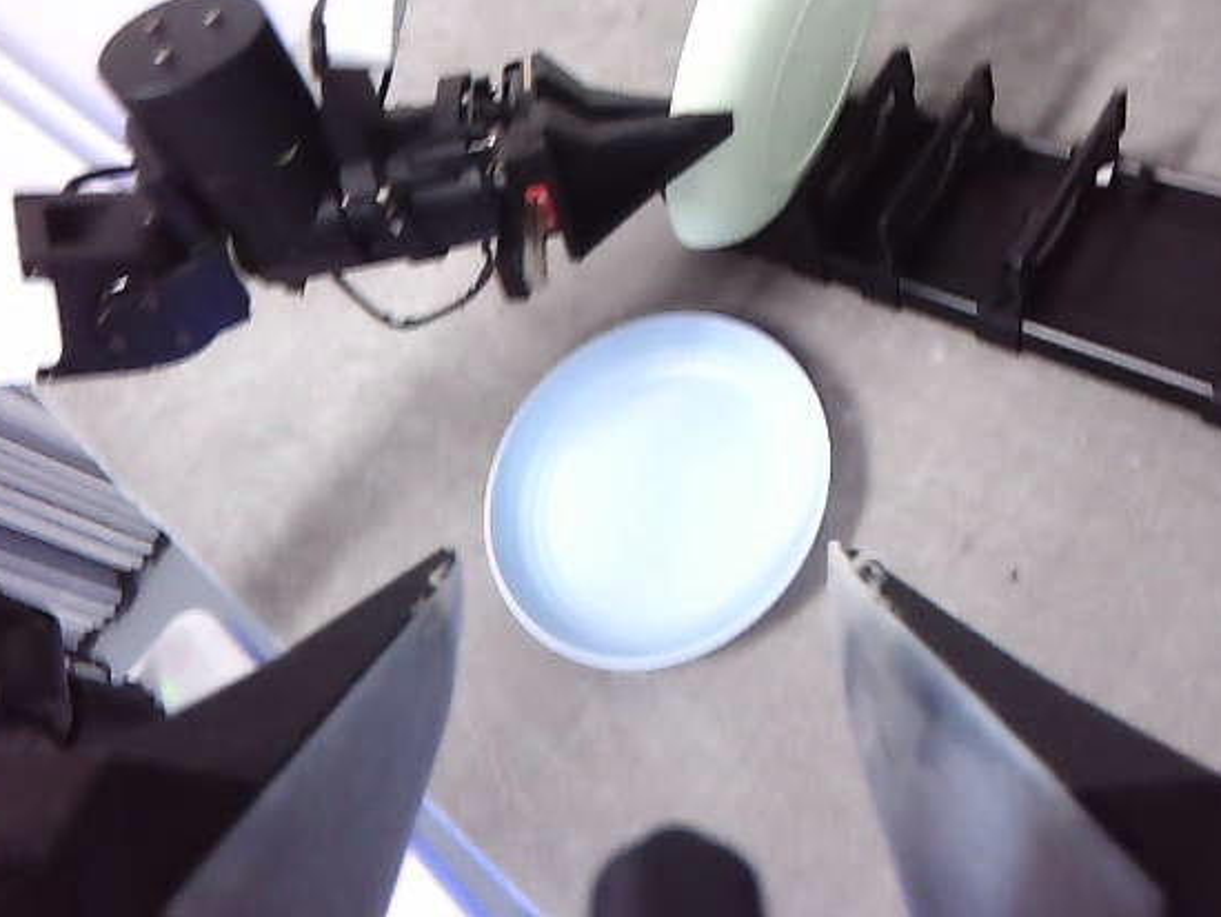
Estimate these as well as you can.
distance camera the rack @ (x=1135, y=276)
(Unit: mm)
494 millimetres

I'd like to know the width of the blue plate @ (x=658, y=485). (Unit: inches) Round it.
8 inches

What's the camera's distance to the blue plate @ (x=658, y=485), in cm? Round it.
55 centimetres

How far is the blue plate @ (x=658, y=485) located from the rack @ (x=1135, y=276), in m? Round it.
0.27 metres

